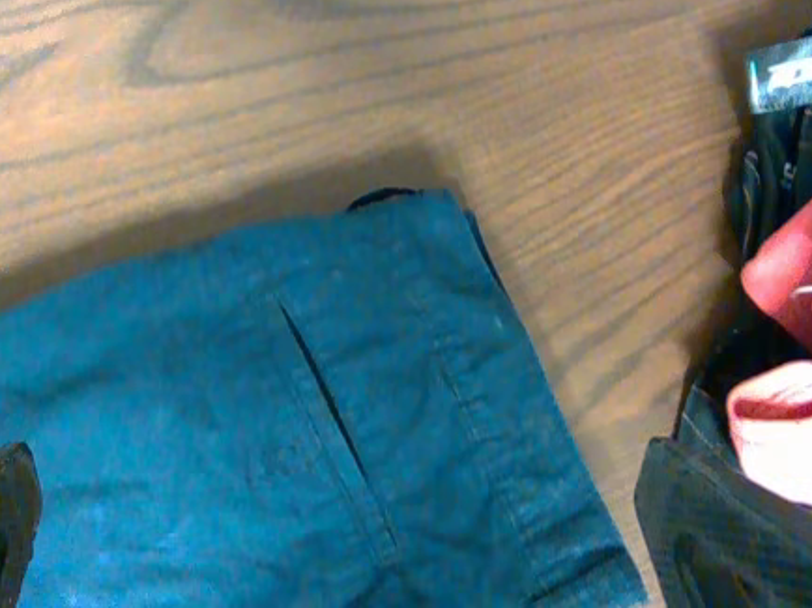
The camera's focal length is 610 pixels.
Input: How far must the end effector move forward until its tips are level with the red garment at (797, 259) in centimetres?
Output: Roughly 17.4cm.
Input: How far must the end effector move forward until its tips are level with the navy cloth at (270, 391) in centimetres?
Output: Roughly 16.3cm.
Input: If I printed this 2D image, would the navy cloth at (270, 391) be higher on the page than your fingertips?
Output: Yes.
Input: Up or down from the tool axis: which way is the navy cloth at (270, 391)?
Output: Down.
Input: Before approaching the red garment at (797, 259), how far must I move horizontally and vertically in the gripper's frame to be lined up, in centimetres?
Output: Right by 20.5cm, down by 3.6cm.
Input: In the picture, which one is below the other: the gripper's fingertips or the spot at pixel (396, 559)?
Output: The spot at pixel (396, 559).
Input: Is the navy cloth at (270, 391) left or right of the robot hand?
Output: Left.
